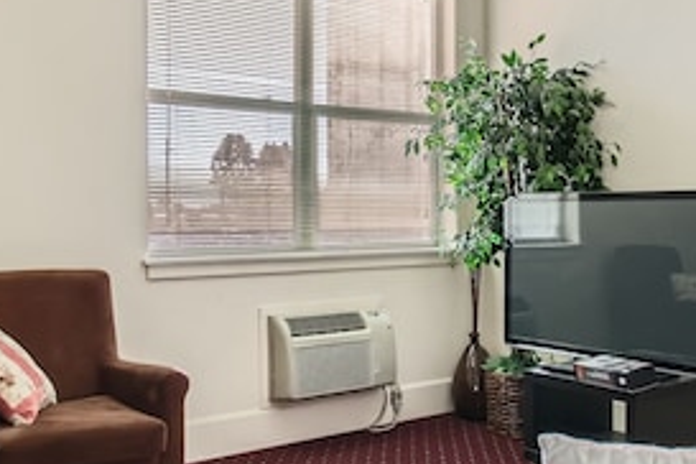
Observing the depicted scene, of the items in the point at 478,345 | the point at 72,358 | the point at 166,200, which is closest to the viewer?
the point at 72,358

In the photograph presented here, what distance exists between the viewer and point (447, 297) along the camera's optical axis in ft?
15.2

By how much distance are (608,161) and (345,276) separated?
142 centimetres

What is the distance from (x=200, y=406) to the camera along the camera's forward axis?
12.3ft

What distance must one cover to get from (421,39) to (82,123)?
6.53 ft

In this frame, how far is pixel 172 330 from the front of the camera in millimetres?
3674

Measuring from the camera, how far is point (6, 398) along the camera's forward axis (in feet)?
8.87

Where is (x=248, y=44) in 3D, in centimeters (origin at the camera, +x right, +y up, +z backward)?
(-47, 89, -392)

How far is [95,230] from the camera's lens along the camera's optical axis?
11.4 ft

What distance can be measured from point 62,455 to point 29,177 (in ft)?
3.96

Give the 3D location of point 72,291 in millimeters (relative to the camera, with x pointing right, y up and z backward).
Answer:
(-1042, -222, -3198)

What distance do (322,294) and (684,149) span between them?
1819 mm

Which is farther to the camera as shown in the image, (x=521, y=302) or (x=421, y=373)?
(x=421, y=373)

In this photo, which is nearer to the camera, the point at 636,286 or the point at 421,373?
the point at 636,286

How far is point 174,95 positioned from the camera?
3.71m

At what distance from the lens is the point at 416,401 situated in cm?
449

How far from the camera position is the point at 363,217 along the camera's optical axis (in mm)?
4375

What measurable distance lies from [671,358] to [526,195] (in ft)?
3.13

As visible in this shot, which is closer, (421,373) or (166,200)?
(166,200)

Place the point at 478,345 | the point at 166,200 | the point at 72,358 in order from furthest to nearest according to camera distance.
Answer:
the point at 478,345
the point at 166,200
the point at 72,358

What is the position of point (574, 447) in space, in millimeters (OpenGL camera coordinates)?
(341, -322, -1287)

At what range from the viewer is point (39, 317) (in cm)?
311

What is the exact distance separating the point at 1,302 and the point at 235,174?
1243mm
